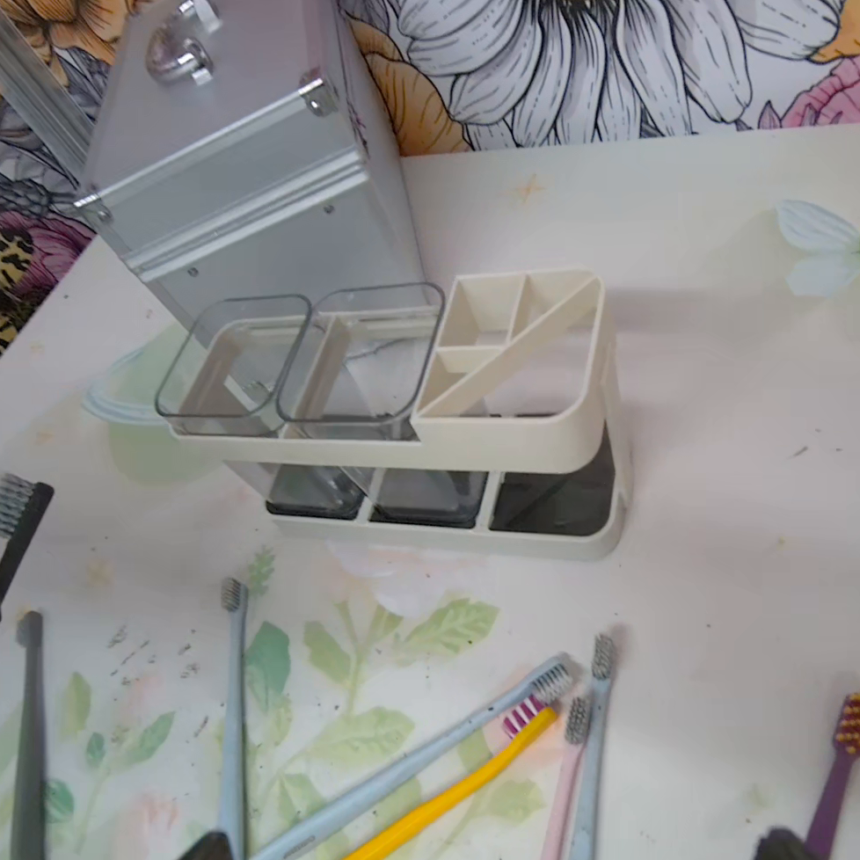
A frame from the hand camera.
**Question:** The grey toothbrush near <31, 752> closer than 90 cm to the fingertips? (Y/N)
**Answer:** Y

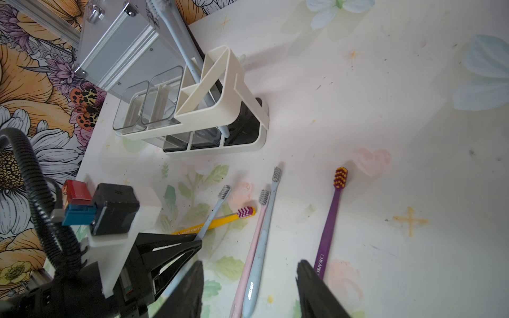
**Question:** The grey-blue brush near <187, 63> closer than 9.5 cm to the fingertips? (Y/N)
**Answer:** N

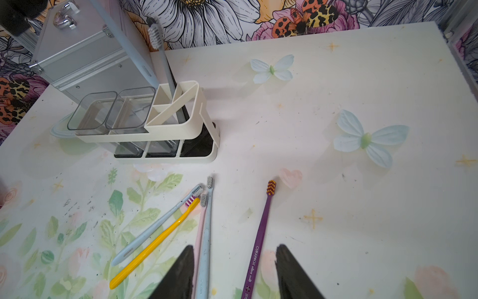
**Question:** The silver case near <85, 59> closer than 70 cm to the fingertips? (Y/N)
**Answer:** Y

